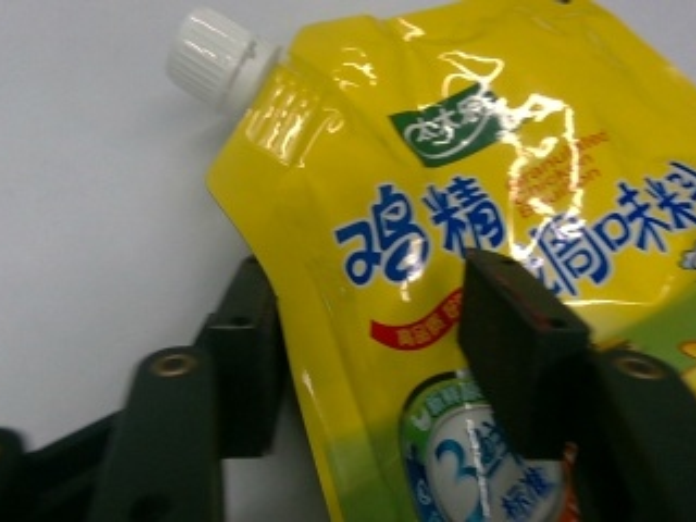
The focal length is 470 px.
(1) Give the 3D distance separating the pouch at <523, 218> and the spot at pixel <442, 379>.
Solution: The pouch at <523, 218> and the spot at pixel <442, 379> are 48 mm apart.
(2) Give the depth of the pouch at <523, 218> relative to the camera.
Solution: In camera coordinates, the pouch at <523, 218> has a depth of 120 mm.
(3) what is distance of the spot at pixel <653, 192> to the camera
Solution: From the look of it, the spot at pixel <653, 192> is 124 mm from the camera.
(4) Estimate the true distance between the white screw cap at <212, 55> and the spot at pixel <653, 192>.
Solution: Going straight from the white screw cap at <212, 55> to the spot at pixel <653, 192> covers 116 mm.
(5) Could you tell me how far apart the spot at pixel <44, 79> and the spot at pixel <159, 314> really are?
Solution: The spot at pixel <44, 79> and the spot at pixel <159, 314> are 85 mm apart.
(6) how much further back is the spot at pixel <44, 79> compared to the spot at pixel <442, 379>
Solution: Seen from the camera, the spot at pixel <44, 79> lies further off than the spot at pixel <442, 379> by about 37 mm.
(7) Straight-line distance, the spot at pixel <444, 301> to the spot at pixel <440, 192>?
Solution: The distance from the spot at pixel <444, 301> to the spot at pixel <440, 192> is 28 mm.
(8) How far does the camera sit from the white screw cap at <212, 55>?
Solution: The estimated depth of the white screw cap at <212, 55> from the camera is 110 mm.
